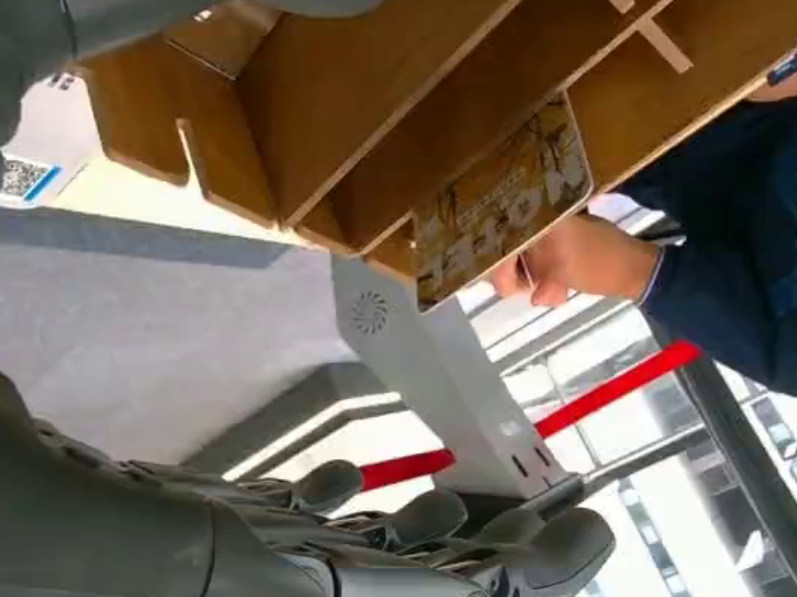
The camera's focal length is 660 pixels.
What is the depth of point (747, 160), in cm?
69.9
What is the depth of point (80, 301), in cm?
171.9
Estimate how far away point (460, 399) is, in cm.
119.1
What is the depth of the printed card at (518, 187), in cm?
16.0
